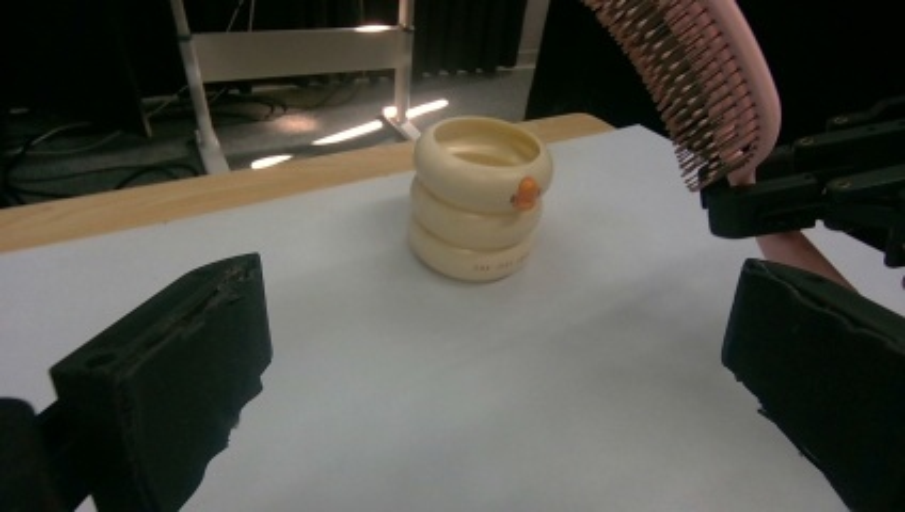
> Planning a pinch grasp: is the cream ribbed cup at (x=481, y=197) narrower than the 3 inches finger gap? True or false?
False
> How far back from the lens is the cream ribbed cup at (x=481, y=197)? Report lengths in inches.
12.1 inches
